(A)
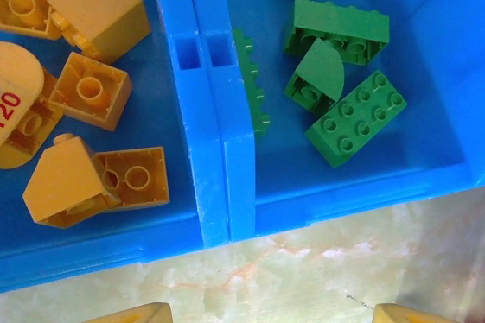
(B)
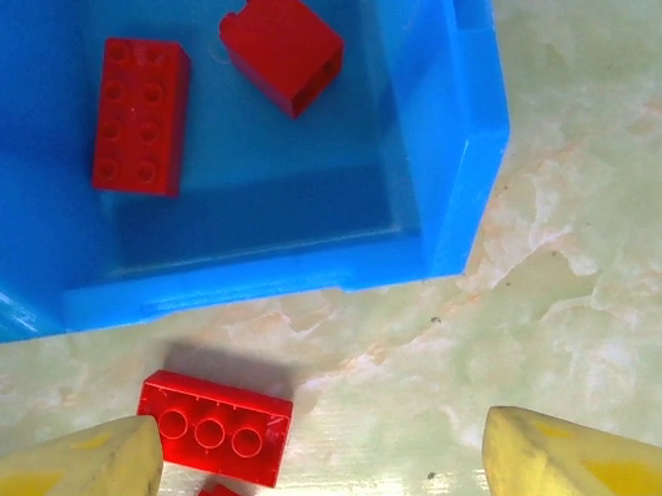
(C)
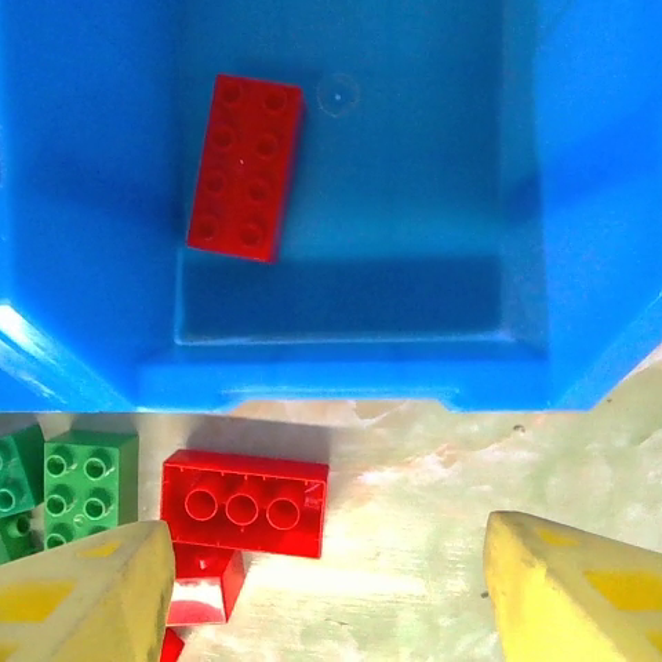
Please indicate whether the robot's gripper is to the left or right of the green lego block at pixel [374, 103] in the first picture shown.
left
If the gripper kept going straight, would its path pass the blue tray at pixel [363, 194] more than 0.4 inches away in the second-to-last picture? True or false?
true
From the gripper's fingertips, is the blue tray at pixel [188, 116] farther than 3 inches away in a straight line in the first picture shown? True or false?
false
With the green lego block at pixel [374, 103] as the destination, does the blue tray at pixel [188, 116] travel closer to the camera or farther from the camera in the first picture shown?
farther
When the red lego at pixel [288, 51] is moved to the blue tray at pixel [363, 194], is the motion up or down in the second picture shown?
down
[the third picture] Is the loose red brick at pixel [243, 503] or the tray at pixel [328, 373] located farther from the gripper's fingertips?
the loose red brick
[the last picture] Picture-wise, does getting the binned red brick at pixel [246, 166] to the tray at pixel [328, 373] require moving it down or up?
down
